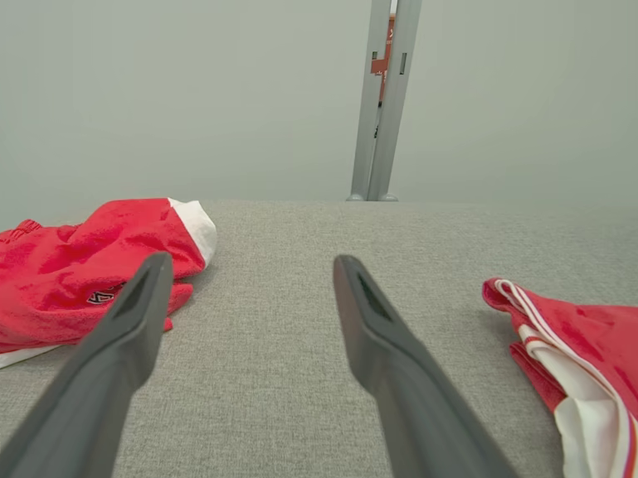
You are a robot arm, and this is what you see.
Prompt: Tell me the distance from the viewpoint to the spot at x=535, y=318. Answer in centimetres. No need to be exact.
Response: about 26 centimetres

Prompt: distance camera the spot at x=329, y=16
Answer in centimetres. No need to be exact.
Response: about 68 centimetres

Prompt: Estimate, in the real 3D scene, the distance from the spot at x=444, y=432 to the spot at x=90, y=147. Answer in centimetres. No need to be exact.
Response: about 81 centimetres

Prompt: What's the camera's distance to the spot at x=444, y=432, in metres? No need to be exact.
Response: about 0.07 metres

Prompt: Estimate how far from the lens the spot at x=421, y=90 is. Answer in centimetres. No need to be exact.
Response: about 76 centimetres

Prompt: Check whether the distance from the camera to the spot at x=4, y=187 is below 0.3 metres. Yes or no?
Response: no

